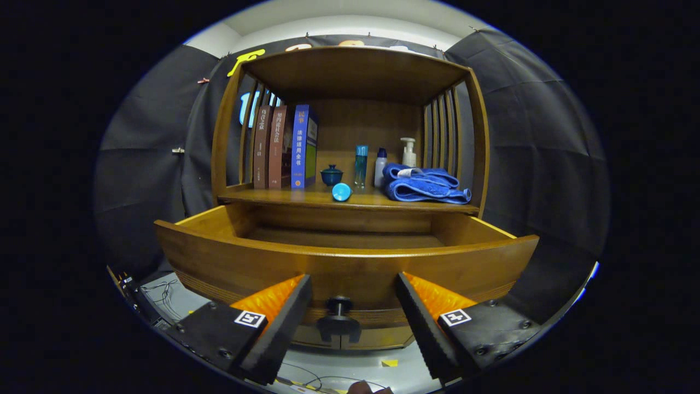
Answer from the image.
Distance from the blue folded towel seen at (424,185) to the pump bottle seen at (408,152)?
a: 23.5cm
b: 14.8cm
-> a
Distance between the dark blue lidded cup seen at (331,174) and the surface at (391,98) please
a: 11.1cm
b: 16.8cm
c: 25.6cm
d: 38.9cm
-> d
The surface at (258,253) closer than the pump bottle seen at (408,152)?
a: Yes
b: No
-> a
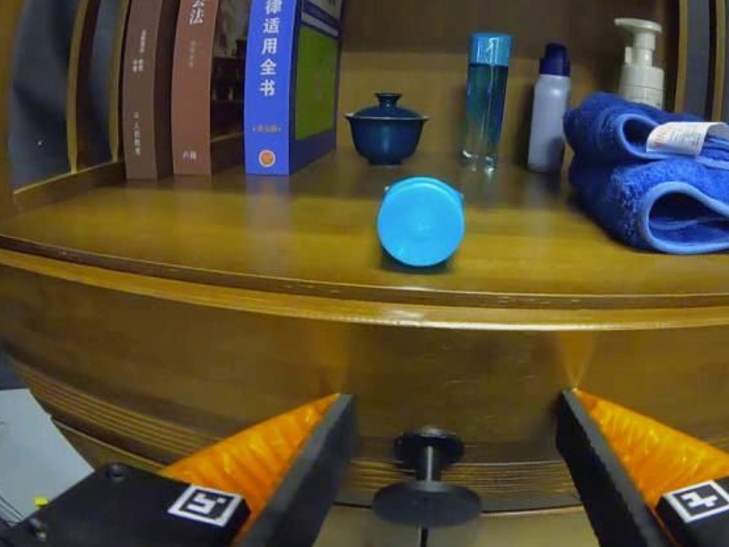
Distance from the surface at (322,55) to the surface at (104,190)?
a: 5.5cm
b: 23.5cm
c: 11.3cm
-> b
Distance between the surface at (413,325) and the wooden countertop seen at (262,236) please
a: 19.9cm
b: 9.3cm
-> b
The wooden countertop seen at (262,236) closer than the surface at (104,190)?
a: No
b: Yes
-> b
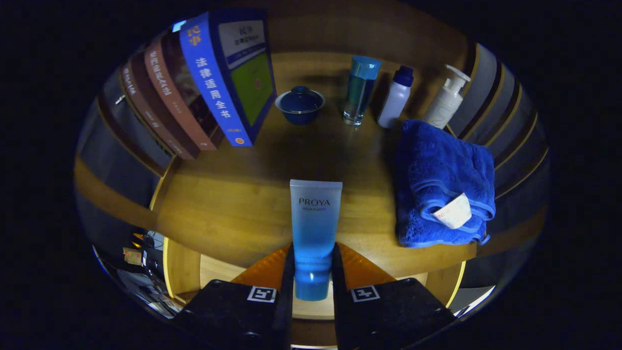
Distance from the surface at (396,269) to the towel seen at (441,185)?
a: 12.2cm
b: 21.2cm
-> a
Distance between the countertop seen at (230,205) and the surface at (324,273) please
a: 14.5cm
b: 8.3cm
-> a
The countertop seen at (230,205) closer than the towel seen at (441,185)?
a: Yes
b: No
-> b
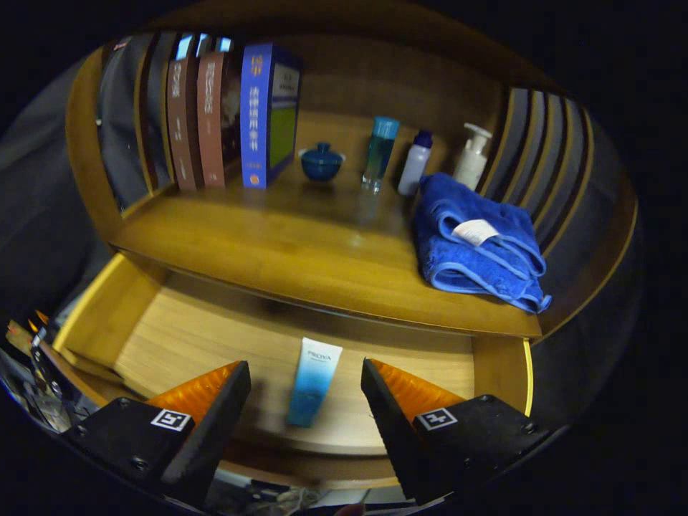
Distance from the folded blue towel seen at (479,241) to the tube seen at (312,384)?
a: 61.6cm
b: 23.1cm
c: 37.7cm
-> b
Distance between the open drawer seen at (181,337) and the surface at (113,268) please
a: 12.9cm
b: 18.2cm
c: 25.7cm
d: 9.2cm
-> a
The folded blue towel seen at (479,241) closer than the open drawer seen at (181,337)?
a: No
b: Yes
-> b
